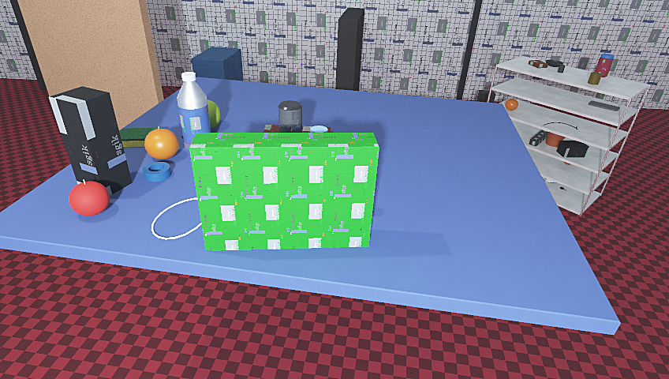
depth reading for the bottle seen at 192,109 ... 96 centimeters
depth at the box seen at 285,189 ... 66 centimeters
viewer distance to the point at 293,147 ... 62 centimeters
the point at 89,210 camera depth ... 75 centimeters
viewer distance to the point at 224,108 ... 125 centimeters
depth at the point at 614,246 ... 208 centimeters
